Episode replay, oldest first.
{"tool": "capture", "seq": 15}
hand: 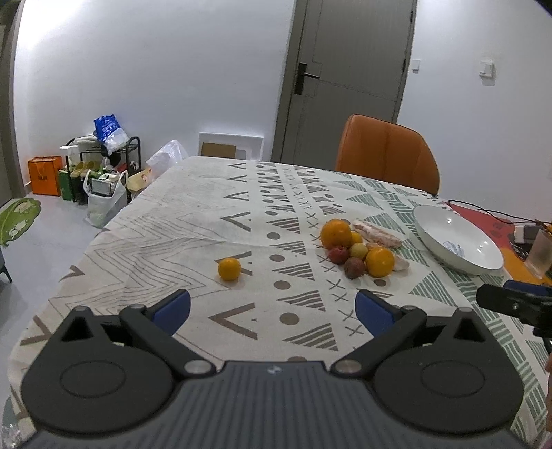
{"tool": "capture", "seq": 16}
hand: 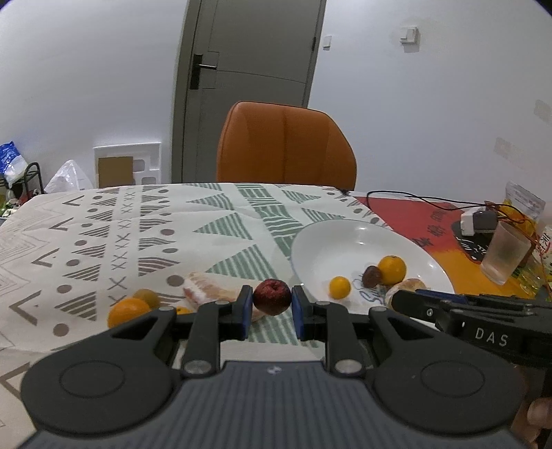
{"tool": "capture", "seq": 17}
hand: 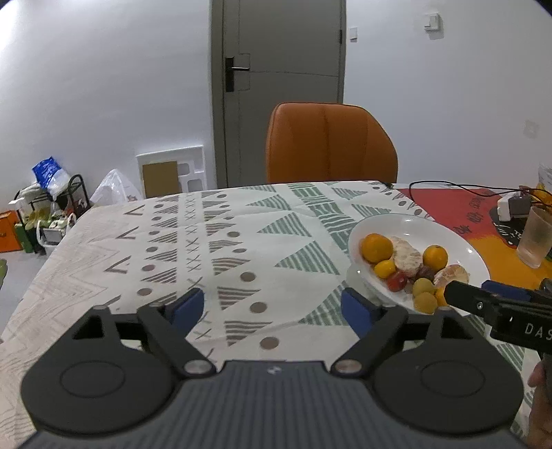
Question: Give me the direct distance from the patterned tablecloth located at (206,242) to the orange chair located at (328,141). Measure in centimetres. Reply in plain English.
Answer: ~59 centimetres

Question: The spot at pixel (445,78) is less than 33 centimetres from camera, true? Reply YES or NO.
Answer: NO

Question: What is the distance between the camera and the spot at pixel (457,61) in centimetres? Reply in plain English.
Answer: Roughly 63 centimetres.

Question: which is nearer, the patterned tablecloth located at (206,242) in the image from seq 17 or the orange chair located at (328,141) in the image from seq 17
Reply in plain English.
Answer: The patterned tablecloth.

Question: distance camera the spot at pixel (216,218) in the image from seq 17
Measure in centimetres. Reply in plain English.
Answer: 42 centimetres, roughly.

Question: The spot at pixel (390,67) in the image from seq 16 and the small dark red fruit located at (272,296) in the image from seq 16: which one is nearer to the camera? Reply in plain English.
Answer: The small dark red fruit located at (272,296) in the image from seq 16 is the nearer one.

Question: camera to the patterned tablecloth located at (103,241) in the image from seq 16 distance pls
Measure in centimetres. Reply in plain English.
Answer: Close to 28 centimetres.

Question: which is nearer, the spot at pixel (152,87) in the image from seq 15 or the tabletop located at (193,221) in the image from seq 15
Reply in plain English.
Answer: The tabletop located at (193,221) in the image from seq 15, by the look of it.

